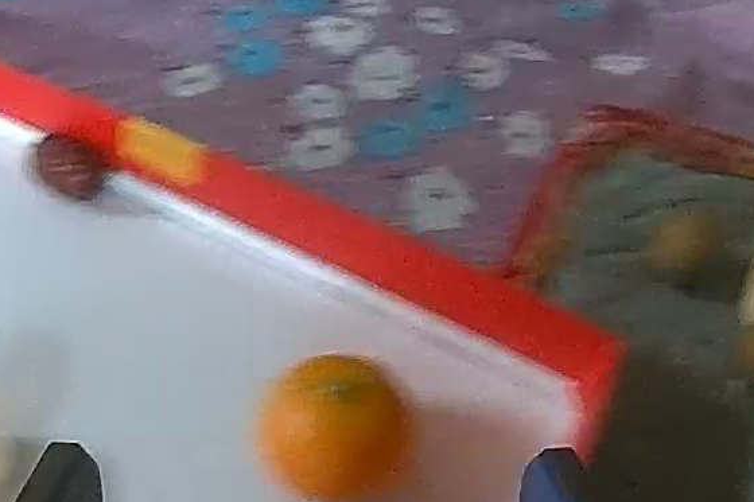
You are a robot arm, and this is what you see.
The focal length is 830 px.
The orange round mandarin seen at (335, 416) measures 3.2 cm across.
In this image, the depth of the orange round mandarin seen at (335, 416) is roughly 17.2 cm.
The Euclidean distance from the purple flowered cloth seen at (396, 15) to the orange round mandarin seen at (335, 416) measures 21.0 cm.
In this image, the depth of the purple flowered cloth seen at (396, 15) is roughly 32.9 cm.
